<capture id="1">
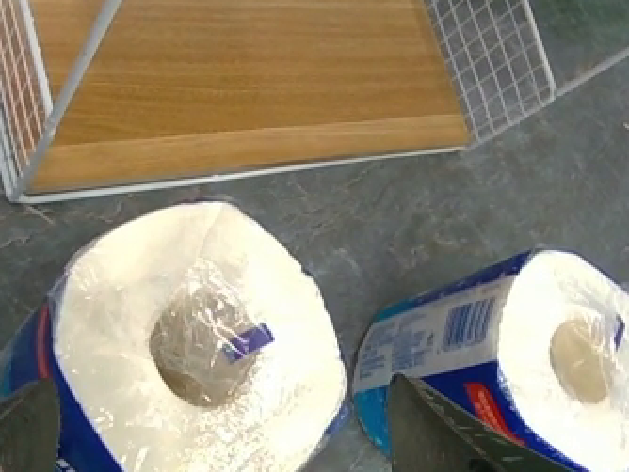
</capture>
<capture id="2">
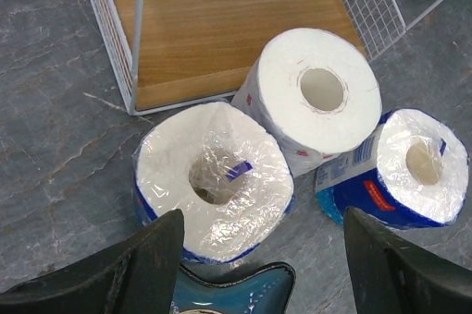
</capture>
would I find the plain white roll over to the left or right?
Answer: right
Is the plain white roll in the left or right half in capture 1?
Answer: left
